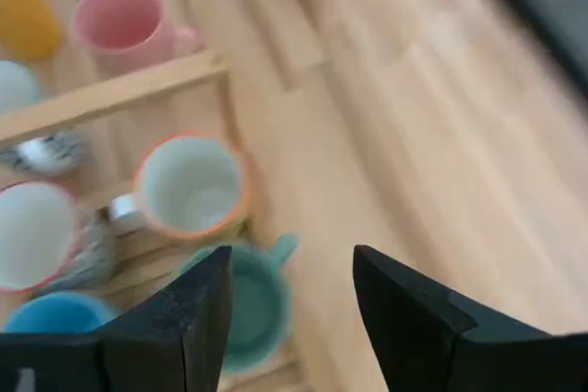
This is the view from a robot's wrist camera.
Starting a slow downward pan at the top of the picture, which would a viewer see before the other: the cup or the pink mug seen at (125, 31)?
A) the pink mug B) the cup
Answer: A
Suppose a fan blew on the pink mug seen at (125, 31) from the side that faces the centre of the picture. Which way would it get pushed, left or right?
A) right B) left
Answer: B
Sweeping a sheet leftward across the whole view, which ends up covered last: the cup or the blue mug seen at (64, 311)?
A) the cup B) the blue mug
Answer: B
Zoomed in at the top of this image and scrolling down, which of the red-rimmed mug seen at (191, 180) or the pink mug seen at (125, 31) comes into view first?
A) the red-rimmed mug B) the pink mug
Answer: B
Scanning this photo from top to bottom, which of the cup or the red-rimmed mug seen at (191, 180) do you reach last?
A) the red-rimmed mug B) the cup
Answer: B
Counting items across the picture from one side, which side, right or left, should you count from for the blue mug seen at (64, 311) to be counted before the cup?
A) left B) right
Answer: A
